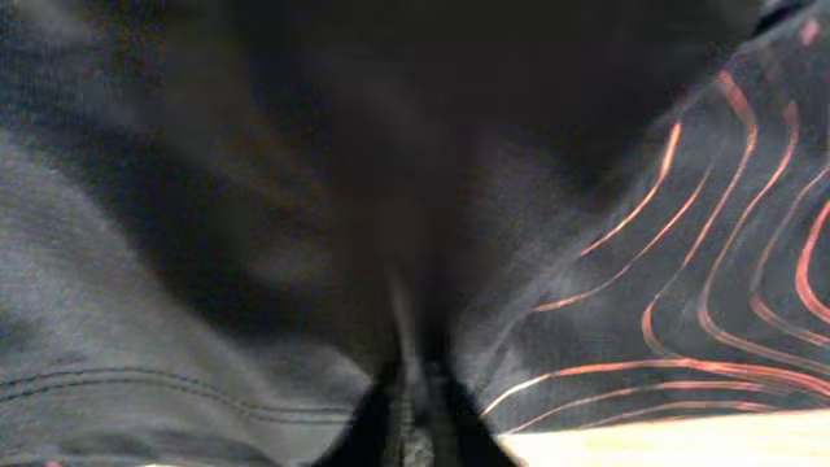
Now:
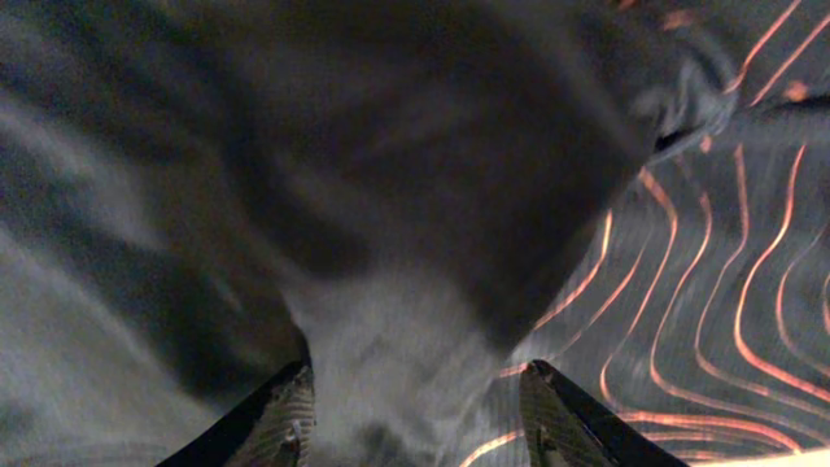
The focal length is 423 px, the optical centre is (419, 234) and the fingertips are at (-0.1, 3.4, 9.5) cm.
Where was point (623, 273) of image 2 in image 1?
[684, 194]
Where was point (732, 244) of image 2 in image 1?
[813, 168]
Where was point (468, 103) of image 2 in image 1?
out of view
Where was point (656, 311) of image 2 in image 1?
[716, 243]
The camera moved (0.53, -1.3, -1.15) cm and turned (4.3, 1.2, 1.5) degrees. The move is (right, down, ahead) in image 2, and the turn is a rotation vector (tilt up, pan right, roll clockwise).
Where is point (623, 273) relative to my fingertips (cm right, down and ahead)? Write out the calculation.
Match in image 1: (684, 194)
Lens distortion: small
Corrected for the turn = (684, 194) rotated by (-4.3, -1.2, -1.5) degrees = (670, 219)
Parallax in y = 219 − 273 = -54 px
Pixels from centre = 219 − 234 = -15 px
Depth = (focal length × move down − pixels from centre × move ahead) ÷ parallax = (423 × (-1.3) − (-15) × (-1.15)) ÷ (-54) = (-549.9 − 17.25) ÷ (-54) = -567.15 ÷ (-54) = 10.5 cm
Right of the camera = (x − centre x) × depth ÷ focal length = (623 − 419) × 10.5 ÷ 423 = 5.1 cm
Down from the camera = (y − centre y) × depth ÷ focal length = (273 − 234) × 10.5 ÷ 423 = 1.0 cm
Offset = (right, down, depth) − fingertips = (5.1, 1.0, 10.5) − (-0.1, 3.4, 9.5) = (5.2, -2.4, 1.0) cm
Is that point where the fingertips would close? no
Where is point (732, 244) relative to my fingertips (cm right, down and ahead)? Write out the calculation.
Match in image 1: (813, 168)
Lens distortion: small
Corrected for the turn = (813, 168) rotated by (-4.3, -1.2, -1.5) degrees = (792, 191)
Parallax in x = 792 − 732 = 60 px
Pixels from centre = 792 − 419 = 373 px
Depth = (focal length × move right − pixels from centre × move ahead) ÷ parallax = (423 × 0.53 − 373 × (-1.15)) ÷ 60 = (224.19 − (-428.95)) ÷ 60 = 653.14 ÷ 60 = 10.9 cm
Right of the camera = (x − centre x) × depth ÷ focal length = (732 − 419) × 10.9 ÷ 423 = 8.1 cm
Down from the camera = (y − centre y) × depth ÷ focal length = (244 − 234) × 10.9 ÷ 423 = 0.3 cm
Offset = (right, down, depth) − fingertips = (8.1, 0.3, 10.9) − (-0.1, 3.4, 9.5) = (8.2, -3.1, 1.4) cm
Is that point where the fingertips would close? no
